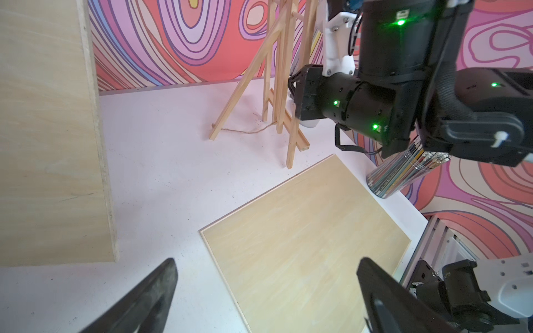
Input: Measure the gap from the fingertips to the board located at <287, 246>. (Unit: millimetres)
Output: About 304 millimetres
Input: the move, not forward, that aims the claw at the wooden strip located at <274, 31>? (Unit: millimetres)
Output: Right: 13 millimetres, up: 135 millimetres
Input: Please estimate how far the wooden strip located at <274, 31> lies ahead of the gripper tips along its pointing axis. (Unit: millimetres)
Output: About 330 millimetres
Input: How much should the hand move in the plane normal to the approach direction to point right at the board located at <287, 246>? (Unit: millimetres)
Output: Right: 41 millimetres, down: 222 millimetres
